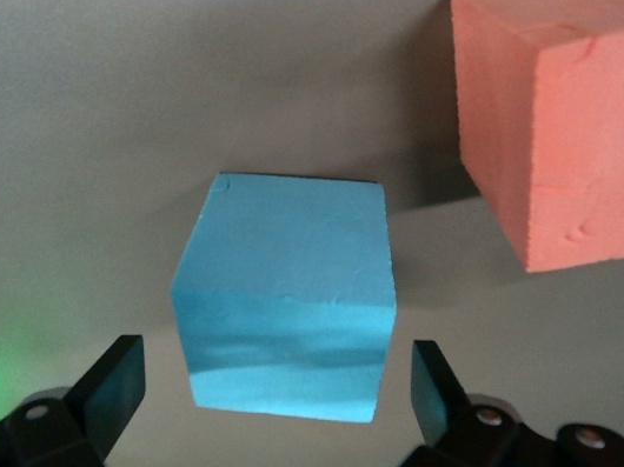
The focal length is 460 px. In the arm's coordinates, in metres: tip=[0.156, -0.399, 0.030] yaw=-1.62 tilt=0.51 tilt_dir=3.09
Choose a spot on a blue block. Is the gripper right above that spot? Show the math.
Blue block: pixel (284, 289)
Spot straight below the gripper: (278, 362)
Gap right in the picture ≈ 0.004 m
Gap up in the picture ≈ 0.053 m
Picture right, in the arm's axes = (cos(yaw), sin(yaw)) = (cos(-1.62), sin(-1.62)) = (-0.049, -0.999)
Picture up, in the arm's axes = (-sin(yaw), cos(yaw)) = (0.999, -0.049)
Move = gap right * picture right + gap up * picture up = 0.004 * (-0.049, -0.999) + 0.053 * (0.999, -0.049) = (0.053, -0.007) m
Target = tip + move = (0.156, -0.399) + (0.053, -0.007) = (0.209, -0.406) m
Length of the move = sqrt(0.053^2 + (-0.007)^2) = 0.053 m
Lined up (within 0.02 m)? 0.053 >= 0.02, so no
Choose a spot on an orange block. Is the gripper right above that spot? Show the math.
Orange block: pixel (569, 48)
Spot straight below the gripper: (278, 362)
Gap right in the picture ≈ 0.060 m
Gap up in the picture ≈ 0.118 m
Picture right, in the arm's axes = (cos(yaw), sin(yaw)) = (cos(-1.62), sin(-1.62)) = (-0.049, -0.999)
Picture up, in the arm's axes = (-sin(yaw), cos(yaw)) = (0.999, -0.049)
Move = gap right * picture right + gap up * picture up = 0.060 * (-0.049, -0.999) + 0.118 * (0.999, -0.049) = (0.115, -0.066) m
Target = tip + move = (0.156, -0.399) + (0.115, -0.066) = (0.271, -0.465) m
Length of the move = sqrt(0.115^2 + (-0.066)^2) = 0.133 m
Lined up (within 0.02 m)? 0.133 >= 0.02, so no
